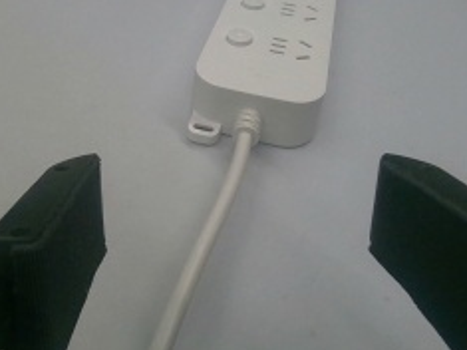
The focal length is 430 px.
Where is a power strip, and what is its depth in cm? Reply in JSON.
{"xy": [263, 64], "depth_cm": 22.5}
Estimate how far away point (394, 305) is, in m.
0.17
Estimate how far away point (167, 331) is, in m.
0.14
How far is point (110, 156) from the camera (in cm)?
21.9
